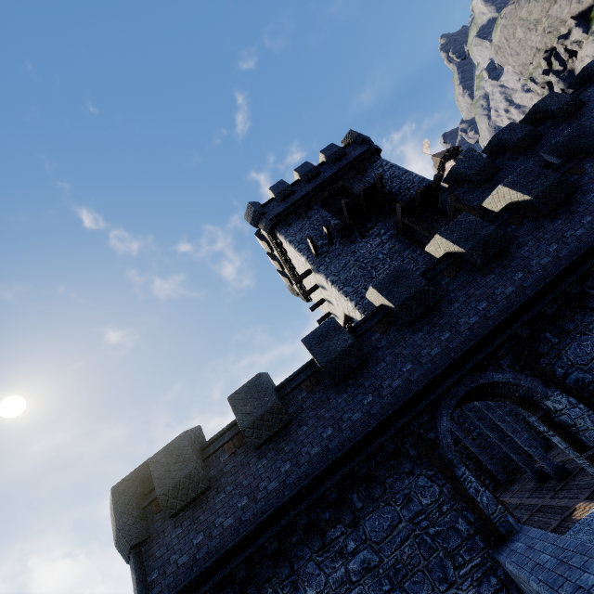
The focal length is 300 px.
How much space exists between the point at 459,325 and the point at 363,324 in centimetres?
288

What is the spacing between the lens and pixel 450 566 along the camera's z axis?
6.65 meters

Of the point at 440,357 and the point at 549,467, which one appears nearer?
the point at 440,357

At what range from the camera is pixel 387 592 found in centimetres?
675

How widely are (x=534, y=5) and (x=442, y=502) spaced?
115m

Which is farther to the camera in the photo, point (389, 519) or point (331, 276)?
point (331, 276)

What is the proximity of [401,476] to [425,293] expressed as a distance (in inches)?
206

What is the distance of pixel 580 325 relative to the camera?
835 centimetres

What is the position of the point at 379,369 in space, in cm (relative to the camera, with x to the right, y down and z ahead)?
(249, 221, 899)

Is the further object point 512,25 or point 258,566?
point 512,25

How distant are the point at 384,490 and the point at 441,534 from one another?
1.45m

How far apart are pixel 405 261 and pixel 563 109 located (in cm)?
1105

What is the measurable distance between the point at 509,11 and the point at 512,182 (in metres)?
108

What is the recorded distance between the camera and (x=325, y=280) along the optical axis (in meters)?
18.2

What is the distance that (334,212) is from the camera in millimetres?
21984

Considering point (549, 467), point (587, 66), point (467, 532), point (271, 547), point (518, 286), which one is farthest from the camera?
point (587, 66)

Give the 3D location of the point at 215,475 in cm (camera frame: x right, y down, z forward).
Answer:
(-242, 533, 886)

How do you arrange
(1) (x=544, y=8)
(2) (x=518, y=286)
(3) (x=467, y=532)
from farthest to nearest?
(1) (x=544, y=8)
(2) (x=518, y=286)
(3) (x=467, y=532)

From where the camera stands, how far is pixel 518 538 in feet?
20.0

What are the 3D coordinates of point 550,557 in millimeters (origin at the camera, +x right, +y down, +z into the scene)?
(3846, 3945, 4500)

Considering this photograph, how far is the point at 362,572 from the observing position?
7066 millimetres

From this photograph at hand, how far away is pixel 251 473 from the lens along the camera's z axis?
856 centimetres

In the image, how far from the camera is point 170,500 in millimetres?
8500
